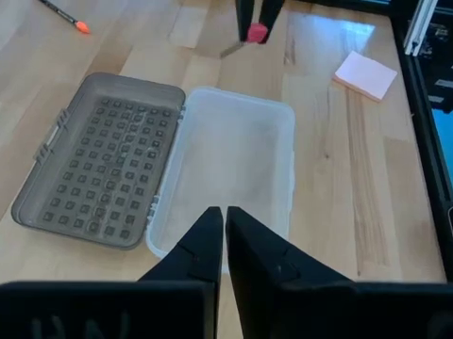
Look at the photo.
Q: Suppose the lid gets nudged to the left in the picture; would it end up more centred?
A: No.
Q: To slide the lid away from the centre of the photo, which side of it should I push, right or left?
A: Right.
